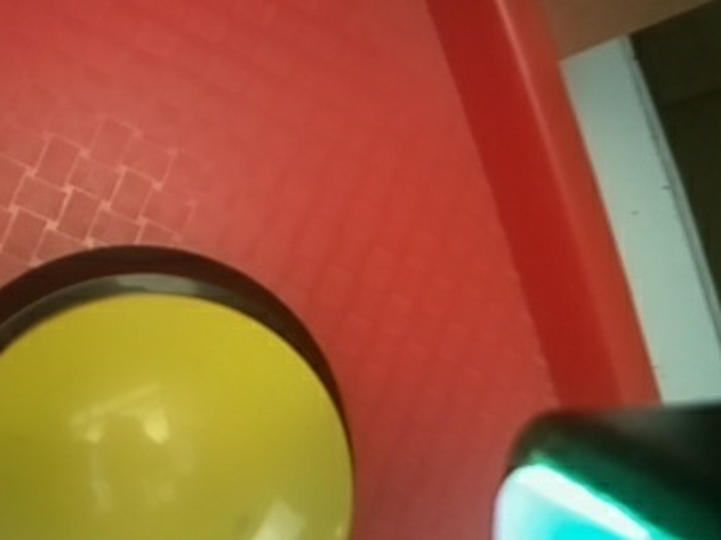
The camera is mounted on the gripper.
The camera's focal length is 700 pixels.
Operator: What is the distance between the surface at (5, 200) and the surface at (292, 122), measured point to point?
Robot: around 6.3 cm
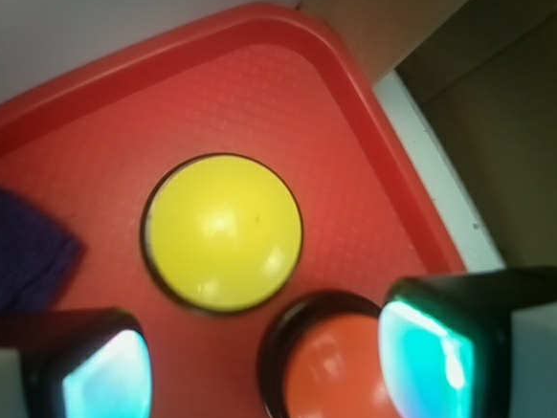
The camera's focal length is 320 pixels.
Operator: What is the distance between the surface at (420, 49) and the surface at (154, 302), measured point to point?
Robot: around 23.7 cm
